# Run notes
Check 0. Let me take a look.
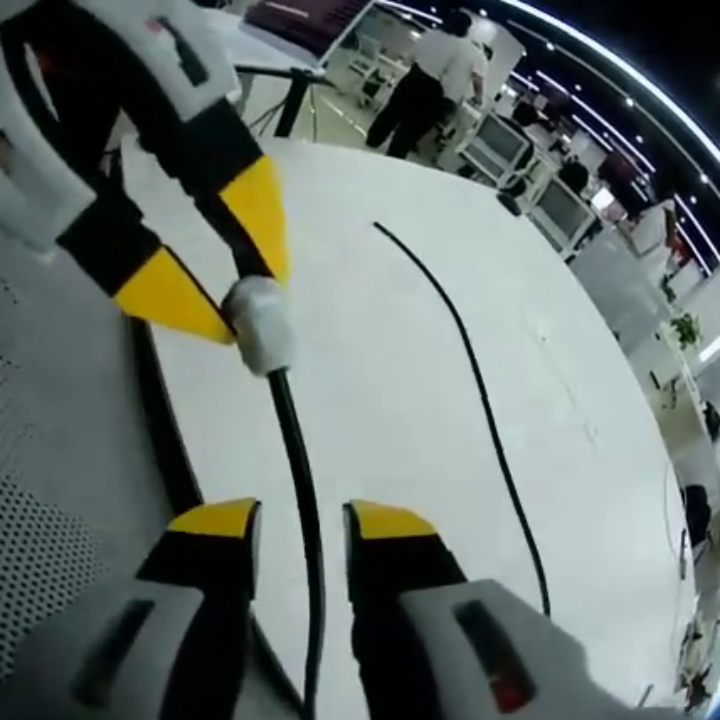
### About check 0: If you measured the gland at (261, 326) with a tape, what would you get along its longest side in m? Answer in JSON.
{"estimate_m": 0.031}

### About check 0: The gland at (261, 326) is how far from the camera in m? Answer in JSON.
{"estimate_m": 0.105}

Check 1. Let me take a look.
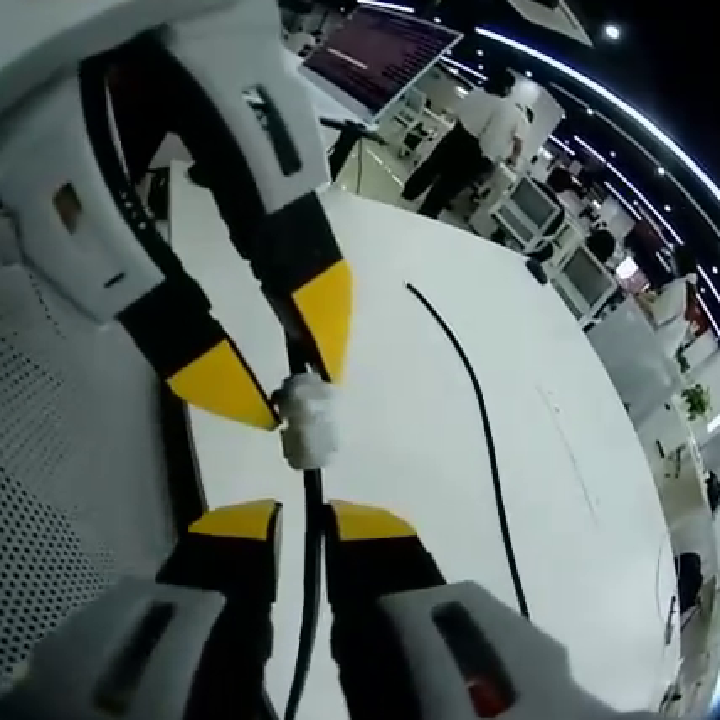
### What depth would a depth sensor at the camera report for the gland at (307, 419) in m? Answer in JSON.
{"estimate_m": 0.108}

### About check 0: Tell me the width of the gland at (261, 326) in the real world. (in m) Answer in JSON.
{"estimate_m": 0.018}

